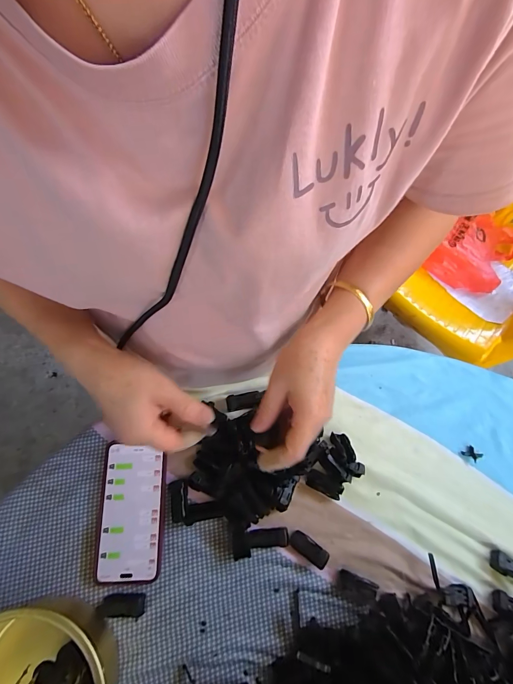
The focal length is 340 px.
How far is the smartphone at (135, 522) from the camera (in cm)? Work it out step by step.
Edges: (136, 447), (126, 583)
Actual size across the view ≈ 16.7 cm
Apparent size = √((136 − 126)² + (583 − 447)²) = 136 px
Distance = focal length × actual size ÷ apparent size = 340 × 16.7 ÷ 136 = 41.8 cm
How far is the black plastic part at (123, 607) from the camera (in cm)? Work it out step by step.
Edges: (96, 607), (145, 607)
Actual size across the view ≈ 5.6 cm
Apparent size = 145 − 96 = 49 px
Distance = focal length × actual size ÷ apparent size = 340 × 5.6 ÷ 49 = 38.9 cm
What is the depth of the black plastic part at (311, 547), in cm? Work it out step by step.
Edges: (290, 534), (327, 563)
Actual size across the view ≈ 5.6 cm
Apparent size = √((327 − 290)² + (563 − 534)²) = 47 px
Distance = focal length × actual size ÷ apparent size = 340 × 5.6 ÷ 47 = 40.5 cm
